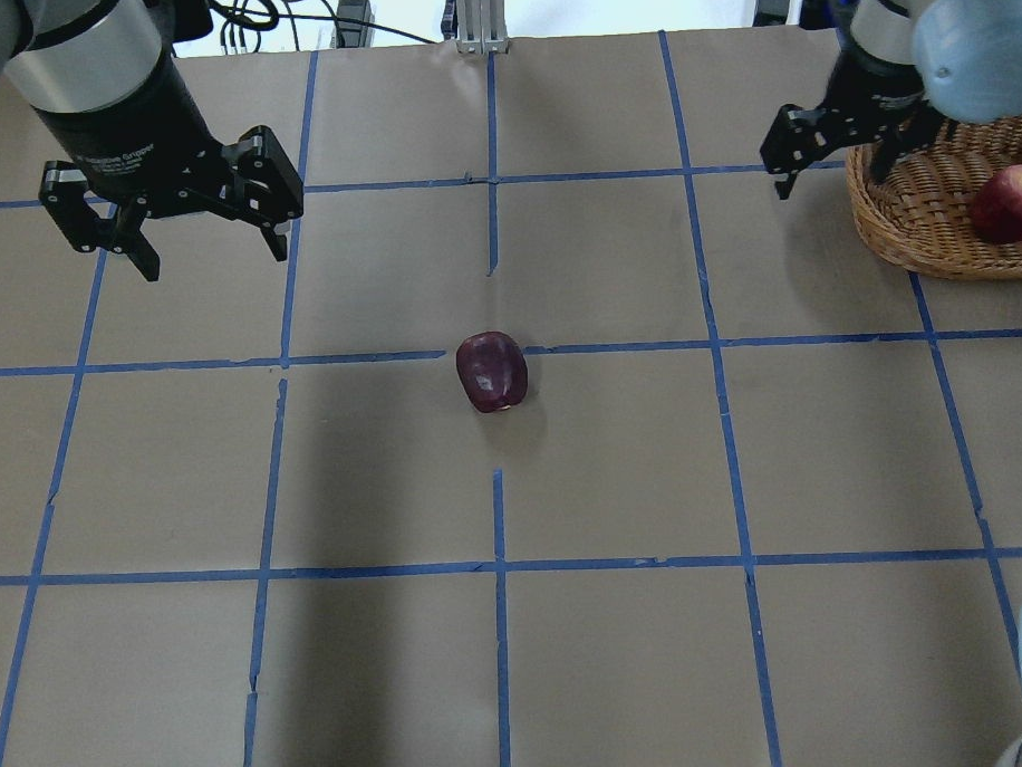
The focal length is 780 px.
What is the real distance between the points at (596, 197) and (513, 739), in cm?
61.2
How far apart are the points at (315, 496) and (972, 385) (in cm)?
71.2
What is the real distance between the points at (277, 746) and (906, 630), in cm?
60.5
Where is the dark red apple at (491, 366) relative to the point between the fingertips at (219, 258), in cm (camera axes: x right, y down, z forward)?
19.7, 7.7, 25.0
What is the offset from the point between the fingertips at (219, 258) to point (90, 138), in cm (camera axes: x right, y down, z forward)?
-1.4, -4.0, -15.4
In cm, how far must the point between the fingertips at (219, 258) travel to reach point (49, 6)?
23.1
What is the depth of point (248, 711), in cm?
74.3
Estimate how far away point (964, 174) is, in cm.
92.9
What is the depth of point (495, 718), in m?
0.722
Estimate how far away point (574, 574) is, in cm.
77.6
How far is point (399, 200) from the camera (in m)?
0.977
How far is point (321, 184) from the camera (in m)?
0.993
